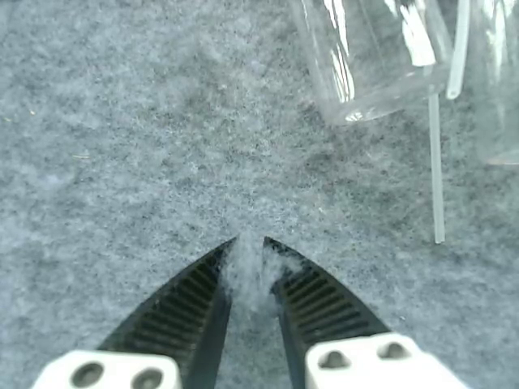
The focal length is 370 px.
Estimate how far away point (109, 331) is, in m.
0.136
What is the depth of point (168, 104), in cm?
14.1
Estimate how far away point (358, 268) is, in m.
0.134
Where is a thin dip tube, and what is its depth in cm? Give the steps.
Position in the image: (436, 162)
Edges: (433, 94), (439, 243)
Size in the image = √((439 − 433)² + (243 − 94)²) = 149 px
True size ≈ 5.5 cm
Depth = focal length × true size / size in the image = 370 × 5.5 / 149 = 13.7 cm
